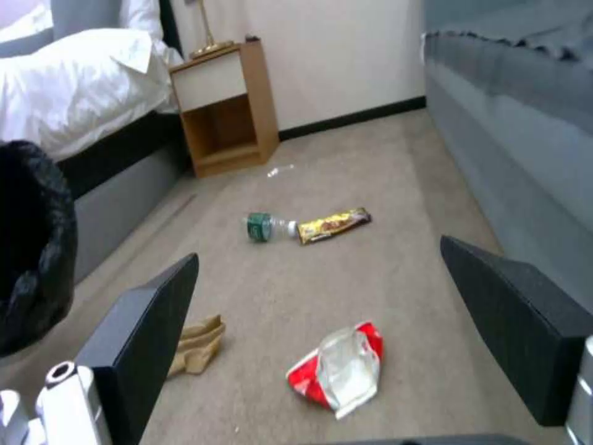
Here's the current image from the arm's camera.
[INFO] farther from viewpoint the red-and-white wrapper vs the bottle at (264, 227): the bottle
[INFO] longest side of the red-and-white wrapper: 13.4 cm
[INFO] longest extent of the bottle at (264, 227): 14.8 cm
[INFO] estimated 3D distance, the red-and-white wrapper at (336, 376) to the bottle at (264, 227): 48.5 cm
